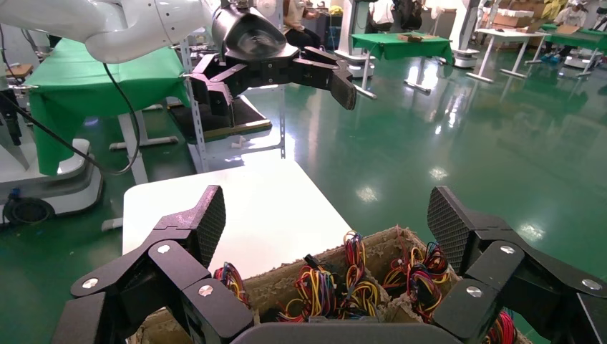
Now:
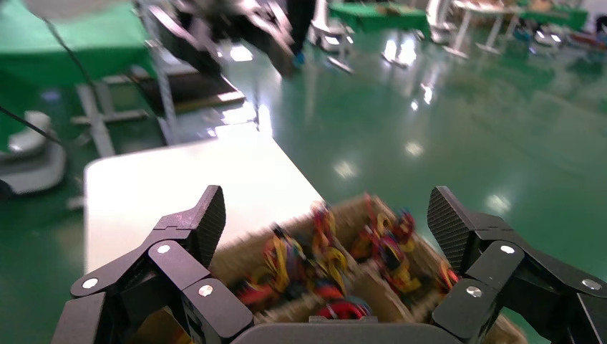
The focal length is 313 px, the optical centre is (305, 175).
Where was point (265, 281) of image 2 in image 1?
[300, 313]
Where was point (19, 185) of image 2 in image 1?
[59, 206]
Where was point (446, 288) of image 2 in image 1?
hidden
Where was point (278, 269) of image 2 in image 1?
[312, 301]
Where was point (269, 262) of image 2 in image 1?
[303, 293]
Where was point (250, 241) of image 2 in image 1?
[284, 272]
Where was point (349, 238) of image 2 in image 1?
[382, 271]
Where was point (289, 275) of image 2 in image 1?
[323, 307]
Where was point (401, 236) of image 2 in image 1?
[433, 268]
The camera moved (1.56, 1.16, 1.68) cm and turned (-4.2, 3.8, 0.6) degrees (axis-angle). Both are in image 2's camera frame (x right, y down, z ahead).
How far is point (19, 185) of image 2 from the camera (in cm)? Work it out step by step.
Same point in image 1: (59, 206)
Lens distortion: small
Corrected for the turn = (59, 206) rotated by (4.2, -3.8, -0.6) degrees = (25, 187)
Shift in x = 25 - 19 = 6 px, too small to triangulate
Depth ≈ 139.4 cm
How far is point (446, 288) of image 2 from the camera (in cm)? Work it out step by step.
Same point in image 1: hidden, so can't triangulate
Depth ≈ 37.1 cm
